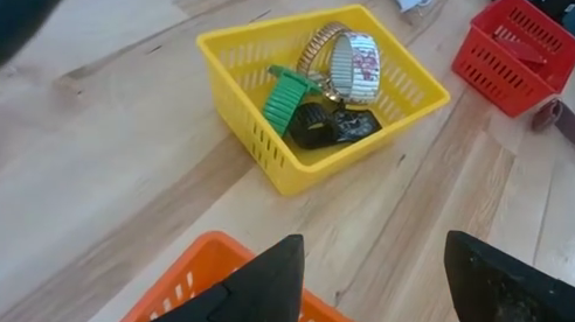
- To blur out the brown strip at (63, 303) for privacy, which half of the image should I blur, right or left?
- left
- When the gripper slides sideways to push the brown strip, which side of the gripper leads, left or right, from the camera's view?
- left
